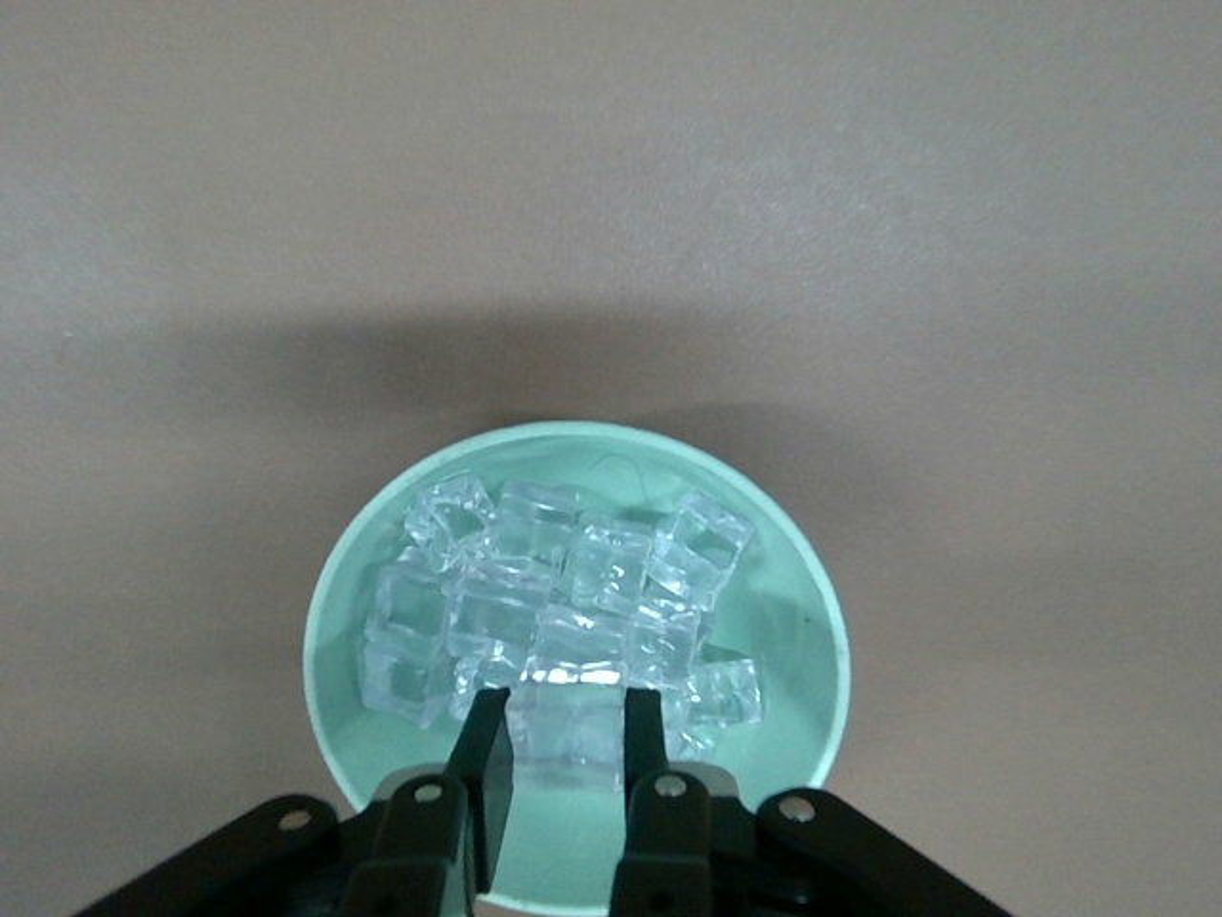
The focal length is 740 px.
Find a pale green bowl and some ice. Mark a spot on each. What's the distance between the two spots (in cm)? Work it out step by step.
Pale green bowl: pixel (778, 612), depth ≈ 20.6 cm
Ice: pixel (451, 514), depth ≈ 19.9 cm
Offset across the image ≈ 9.4 cm
Depth offset = 20.6 - 19.9 = 0.7 cm
Total distance = sqrt(offset across the image^2 + depth offset^2) = sqrt(9.4^2 + 0.7^2) = 9.4 cm
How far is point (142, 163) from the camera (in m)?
0.21
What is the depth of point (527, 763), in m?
0.20
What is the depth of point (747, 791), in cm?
20.2
